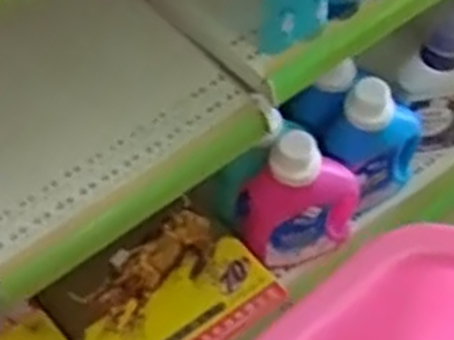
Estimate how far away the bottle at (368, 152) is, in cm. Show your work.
Edges: (349, 89), (398, 192)
Real size ≈ 14.4 cm
Size in pixels = sqrt((398 - 349)^2 + (192 - 89)^2) = 114 px
Focal length ≈ 890 px
Distance from the camera = focal length * real size / size in pixels = 890 * 14.4 / 114 = 112.4 cm
